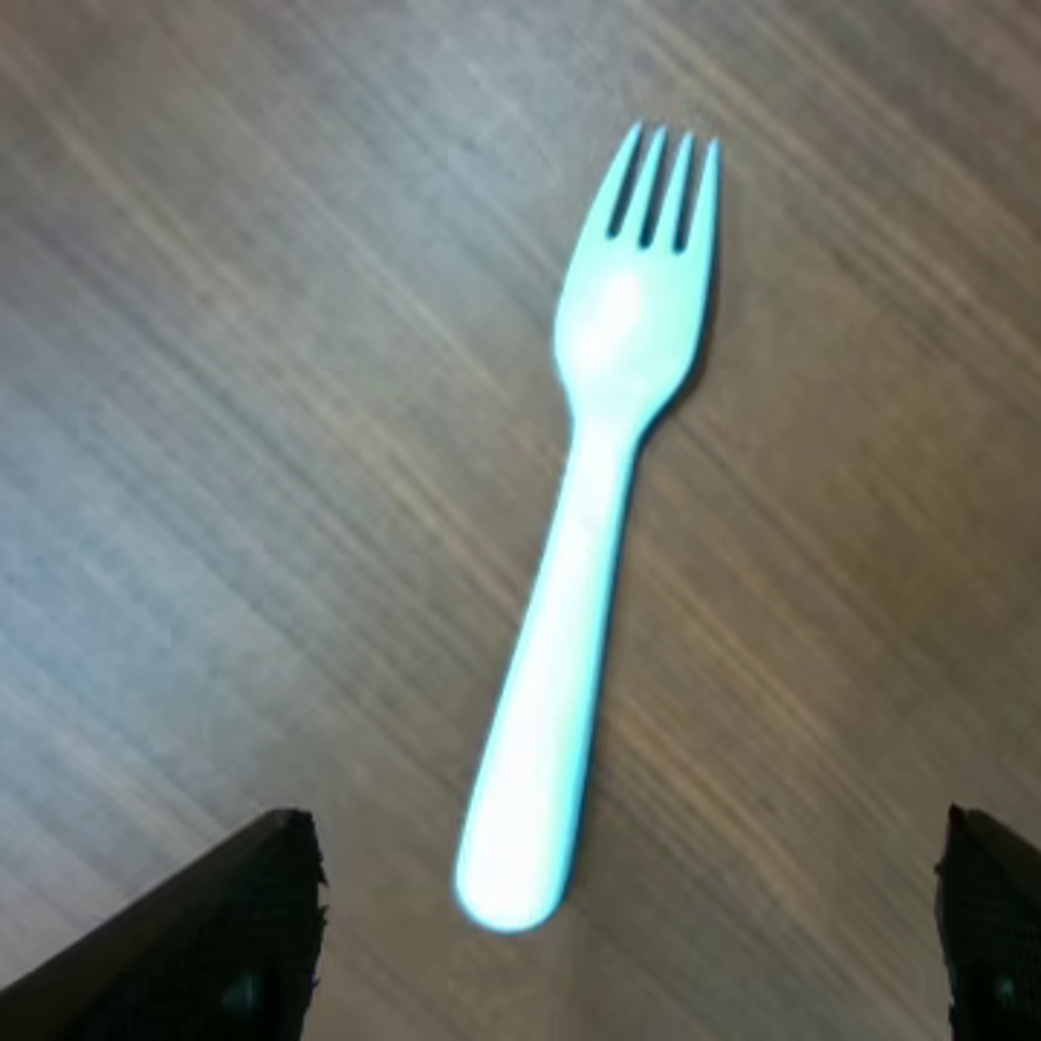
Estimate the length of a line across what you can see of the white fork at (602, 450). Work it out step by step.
Actual size ≈ 15.6 cm
Opposite edges: (507, 929), (664, 144)
Size in pixels = √((664 - 507)² + (929 - 144)²) = 801 px
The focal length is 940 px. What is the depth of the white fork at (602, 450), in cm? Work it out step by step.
Depth = focal length × actual size / size in pixels = 940 × 15.6 / 801 = 18.3 cm
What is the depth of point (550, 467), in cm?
18.4
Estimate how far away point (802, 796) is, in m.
0.189
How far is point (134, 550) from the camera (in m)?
0.191
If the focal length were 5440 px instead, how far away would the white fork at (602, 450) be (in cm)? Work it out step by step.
Depth = focal length × actual size / size in pixels = 5440 × 15.6 / 801 = 105.9 cm
